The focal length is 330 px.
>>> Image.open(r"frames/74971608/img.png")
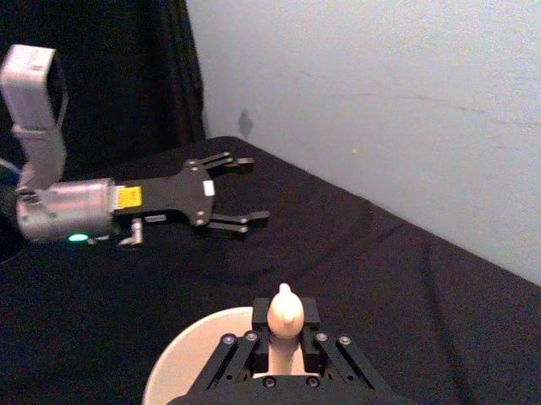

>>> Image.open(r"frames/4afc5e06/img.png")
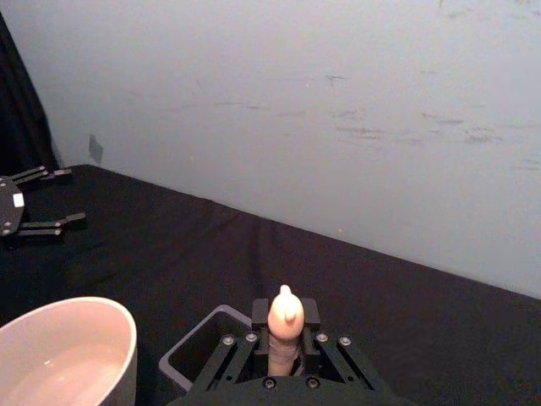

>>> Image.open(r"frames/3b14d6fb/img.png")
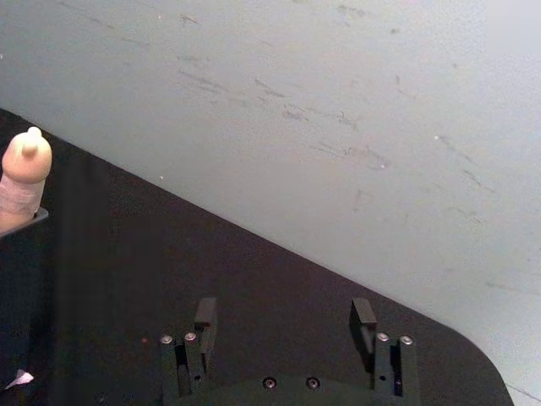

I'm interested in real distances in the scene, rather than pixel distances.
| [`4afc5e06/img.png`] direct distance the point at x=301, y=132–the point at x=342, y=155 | 64 mm |
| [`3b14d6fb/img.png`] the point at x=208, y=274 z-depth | 354 mm |
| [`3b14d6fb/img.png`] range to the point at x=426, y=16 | 322 mm |
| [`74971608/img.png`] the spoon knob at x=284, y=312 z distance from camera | 136 mm |
